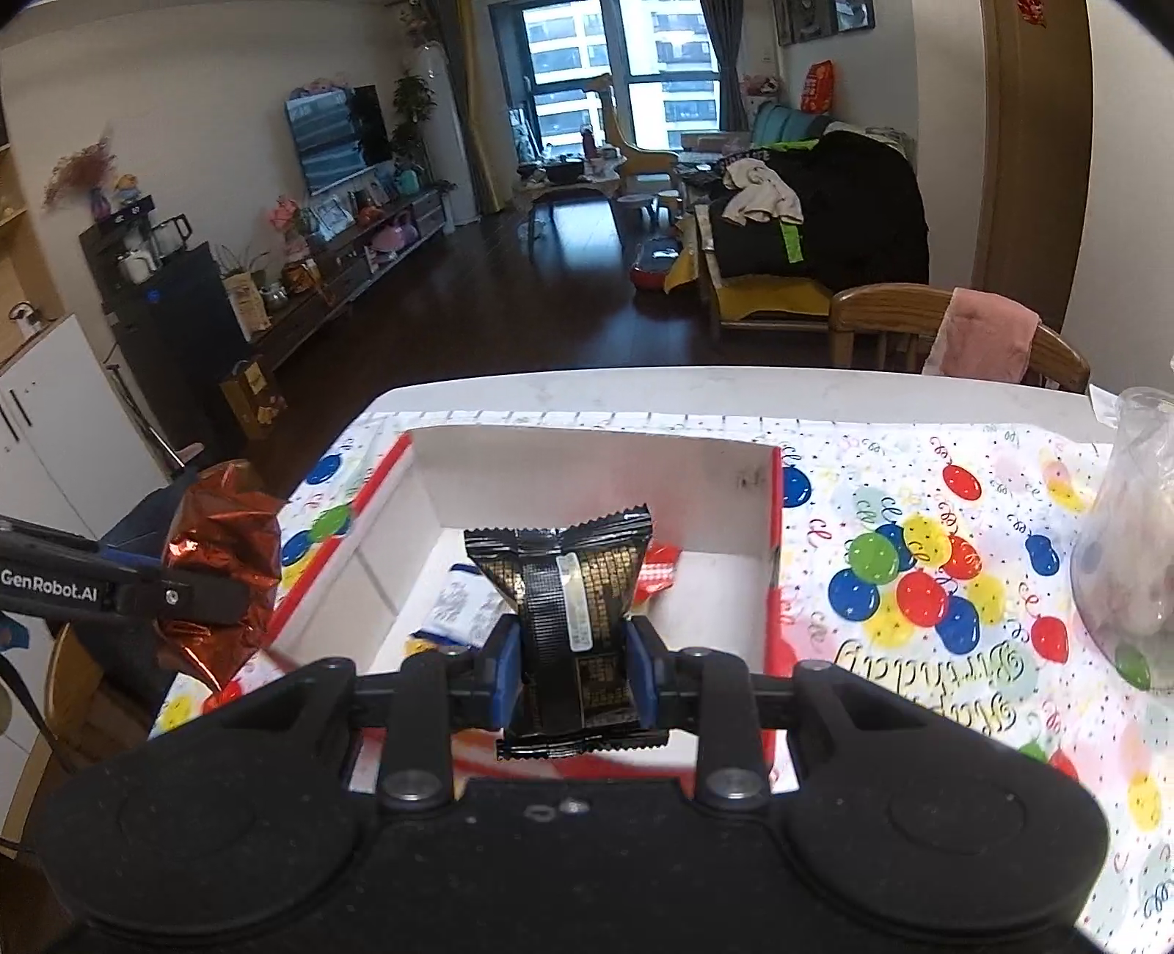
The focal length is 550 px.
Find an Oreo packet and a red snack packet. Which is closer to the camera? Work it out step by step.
Oreo packet: pixel (569, 581), depth ≈ 13.7 cm
Red snack packet: pixel (226, 528), depth ≈ 18.0 cm
Depths: 13.7 < 18.0
Answer: Oreo packet
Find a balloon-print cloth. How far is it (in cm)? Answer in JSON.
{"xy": [927, 541], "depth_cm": 38.3}
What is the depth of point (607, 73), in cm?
355.3
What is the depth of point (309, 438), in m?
2.051
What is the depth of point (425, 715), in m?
0.073
